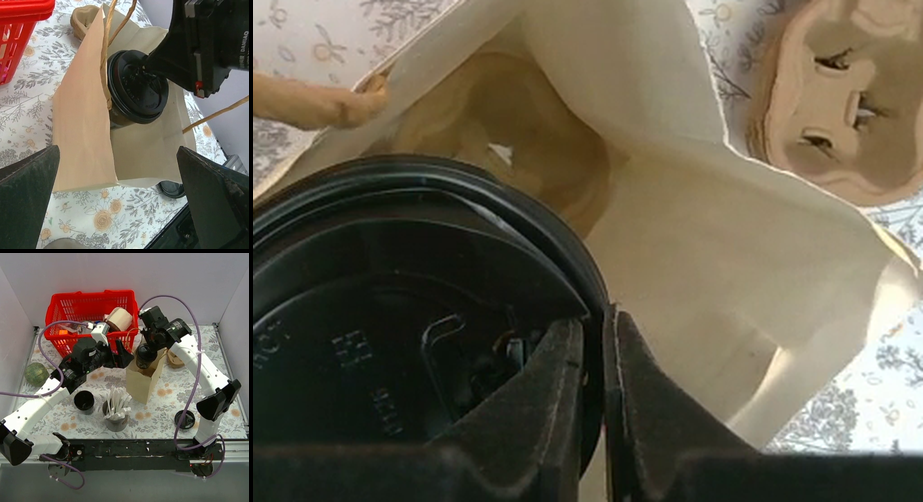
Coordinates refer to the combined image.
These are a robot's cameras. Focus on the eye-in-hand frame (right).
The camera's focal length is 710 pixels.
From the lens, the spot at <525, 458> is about 76 millimetres away.
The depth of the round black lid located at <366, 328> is 133 millimetres.
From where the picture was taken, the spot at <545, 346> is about 121 millimetres away.
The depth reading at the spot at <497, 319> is 137 millimetres.
